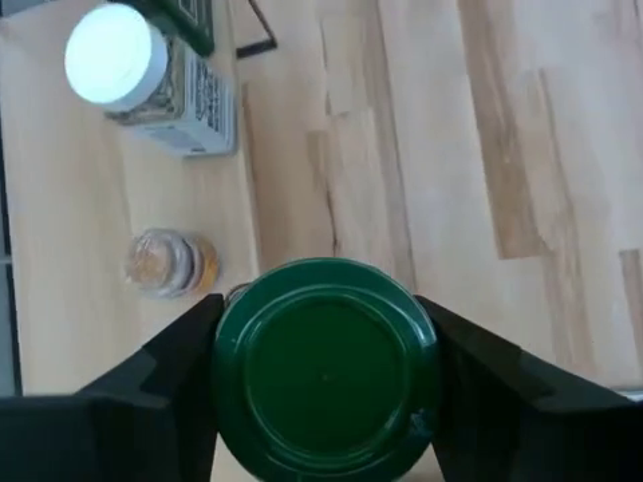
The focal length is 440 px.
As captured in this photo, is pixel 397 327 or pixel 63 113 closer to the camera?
pixel 397 327

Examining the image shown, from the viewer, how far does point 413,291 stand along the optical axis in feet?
1.31

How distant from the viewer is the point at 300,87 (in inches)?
16.84

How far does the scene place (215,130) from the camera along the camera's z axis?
0.796ft

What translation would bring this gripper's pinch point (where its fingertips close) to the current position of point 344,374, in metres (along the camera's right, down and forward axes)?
(0.003, 0.004, -0.031)

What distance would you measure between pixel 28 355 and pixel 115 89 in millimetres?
230

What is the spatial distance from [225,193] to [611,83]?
13.13 inches

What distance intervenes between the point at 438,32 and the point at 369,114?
95 millimetres

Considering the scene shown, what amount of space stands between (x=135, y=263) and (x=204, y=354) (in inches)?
6.58

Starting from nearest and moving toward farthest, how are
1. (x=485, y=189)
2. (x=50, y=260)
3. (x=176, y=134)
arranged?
(x=176, y=134) < (x=50, y=260) < (x=485, y=189)

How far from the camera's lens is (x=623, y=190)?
1.222 feet

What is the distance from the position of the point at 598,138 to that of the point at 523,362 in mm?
377

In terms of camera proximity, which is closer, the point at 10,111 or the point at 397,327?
the point at 397,327

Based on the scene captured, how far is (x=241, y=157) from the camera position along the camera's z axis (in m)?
0.28

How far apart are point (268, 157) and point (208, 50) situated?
0.16m

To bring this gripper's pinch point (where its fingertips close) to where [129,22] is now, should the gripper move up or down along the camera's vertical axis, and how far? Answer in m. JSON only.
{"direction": "up", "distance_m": 0.114}

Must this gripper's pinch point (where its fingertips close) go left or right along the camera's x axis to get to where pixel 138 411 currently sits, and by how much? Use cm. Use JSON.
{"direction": "left", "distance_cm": 2.4}

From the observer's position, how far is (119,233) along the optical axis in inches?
11.53

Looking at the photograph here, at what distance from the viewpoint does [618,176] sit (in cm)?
37.4

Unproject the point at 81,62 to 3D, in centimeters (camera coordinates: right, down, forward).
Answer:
(-10.6, -7.9, 18.2)

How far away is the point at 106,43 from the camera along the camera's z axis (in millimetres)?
180

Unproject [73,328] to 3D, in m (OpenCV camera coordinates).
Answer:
(-0.178, 0.063, 0.295)

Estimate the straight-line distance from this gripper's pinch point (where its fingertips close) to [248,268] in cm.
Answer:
17.1

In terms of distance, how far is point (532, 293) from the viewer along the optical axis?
0.38 metres

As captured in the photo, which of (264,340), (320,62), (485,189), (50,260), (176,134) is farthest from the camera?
(320,62)

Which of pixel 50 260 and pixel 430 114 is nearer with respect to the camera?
pixel 50 260

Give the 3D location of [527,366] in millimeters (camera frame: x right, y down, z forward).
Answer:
(33, 20, 72)
